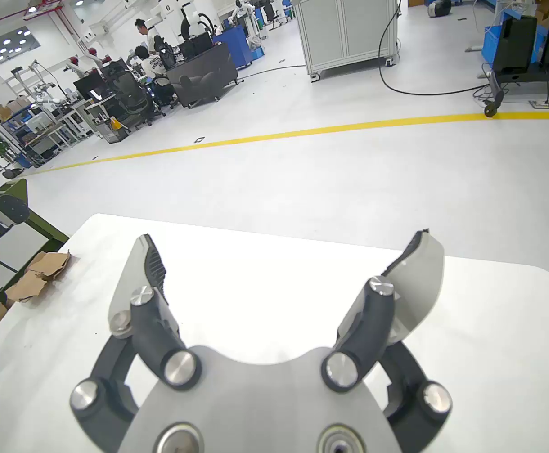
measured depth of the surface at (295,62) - 322.1 cm
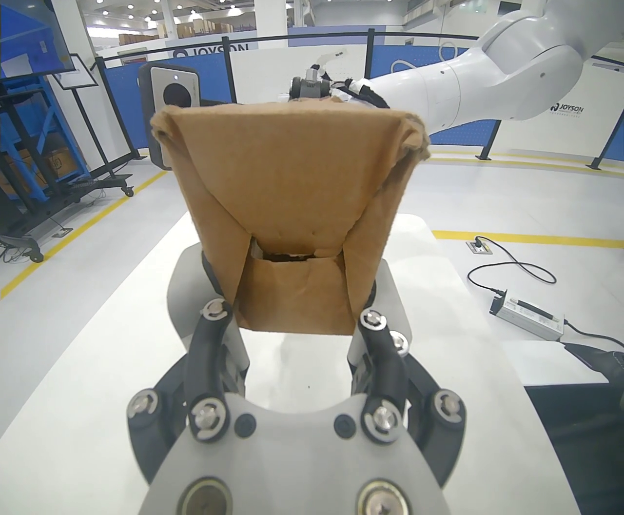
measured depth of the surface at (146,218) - 179.6 cm
